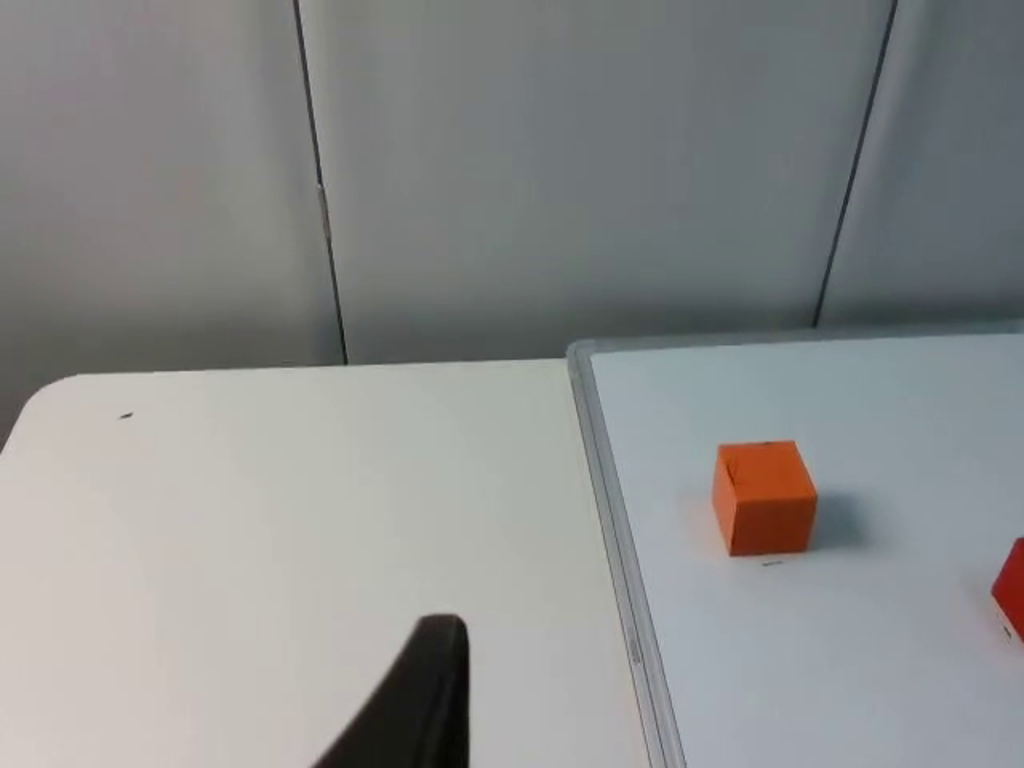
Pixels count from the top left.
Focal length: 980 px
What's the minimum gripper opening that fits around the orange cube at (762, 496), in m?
Just about 0.068 metres.

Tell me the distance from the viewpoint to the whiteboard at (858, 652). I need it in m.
The camera is 0.565 metres from the whiteboard at (858, 652).

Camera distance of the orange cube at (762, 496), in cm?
The depth is 58.9 centimetres.

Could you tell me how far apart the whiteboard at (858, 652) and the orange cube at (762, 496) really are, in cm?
Best guess: 10.1 centimetres.

